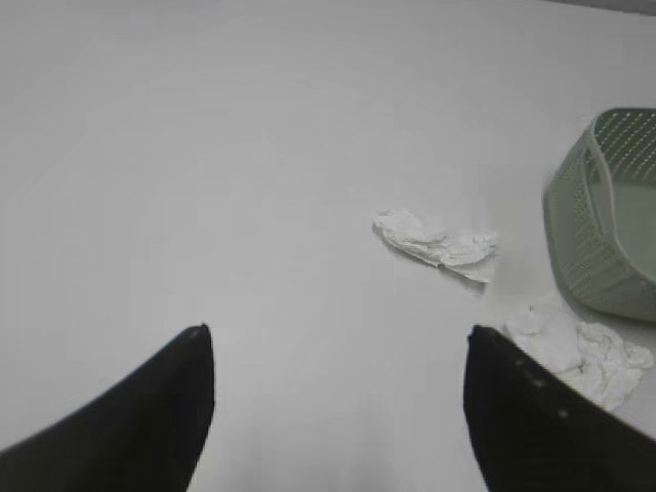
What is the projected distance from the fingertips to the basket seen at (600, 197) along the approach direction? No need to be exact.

273 millimetres

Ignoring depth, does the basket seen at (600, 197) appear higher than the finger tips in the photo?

yes

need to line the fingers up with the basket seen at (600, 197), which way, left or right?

right

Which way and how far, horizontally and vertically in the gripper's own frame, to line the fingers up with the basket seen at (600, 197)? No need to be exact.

right: 202 millimetres / down: 39 millimetres

